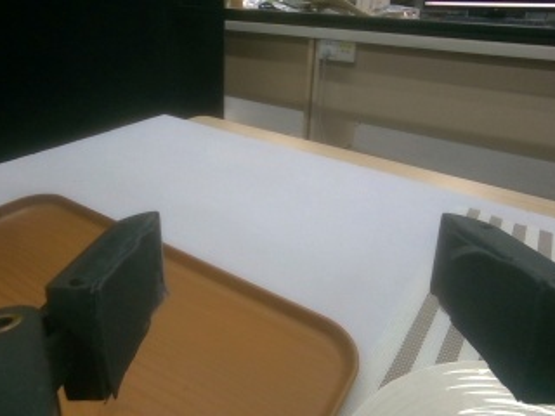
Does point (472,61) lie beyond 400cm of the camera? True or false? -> false
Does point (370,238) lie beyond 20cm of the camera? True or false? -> true
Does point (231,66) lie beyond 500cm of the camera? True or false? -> false
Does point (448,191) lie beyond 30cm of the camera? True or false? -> true
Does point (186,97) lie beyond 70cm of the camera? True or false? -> true
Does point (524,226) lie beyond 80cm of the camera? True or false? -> false
